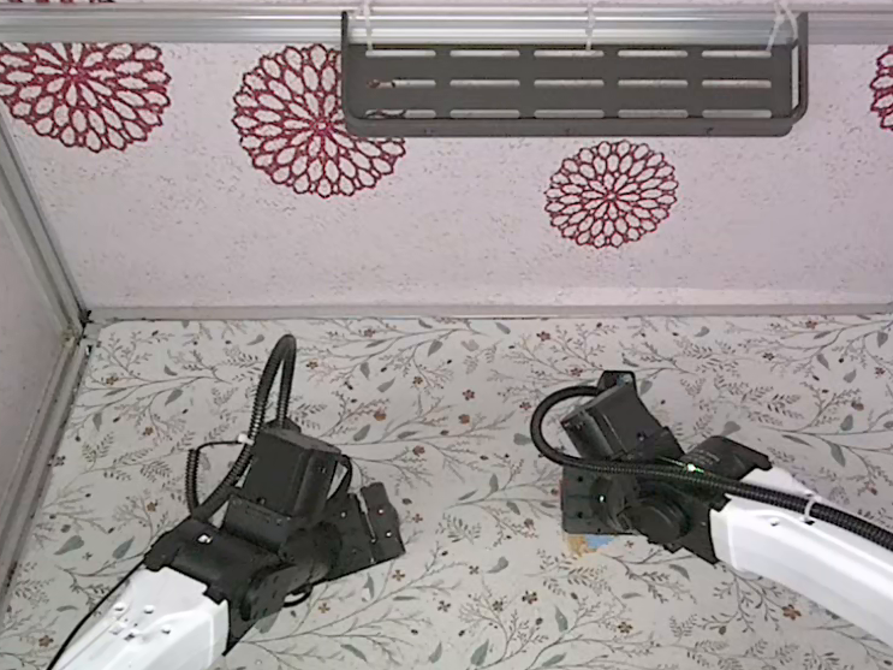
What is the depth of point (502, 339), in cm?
121.7
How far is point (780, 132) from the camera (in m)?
0.960
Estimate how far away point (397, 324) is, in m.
1.240
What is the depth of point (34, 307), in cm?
120.2
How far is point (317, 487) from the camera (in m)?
0.667
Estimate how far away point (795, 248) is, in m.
1.214
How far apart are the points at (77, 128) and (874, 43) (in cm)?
91.9
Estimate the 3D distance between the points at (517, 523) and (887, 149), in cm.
64.3
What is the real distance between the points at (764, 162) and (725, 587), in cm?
52.6
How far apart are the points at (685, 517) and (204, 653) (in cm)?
33.2
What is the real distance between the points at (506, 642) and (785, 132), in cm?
61.7
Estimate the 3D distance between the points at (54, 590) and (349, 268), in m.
0.550
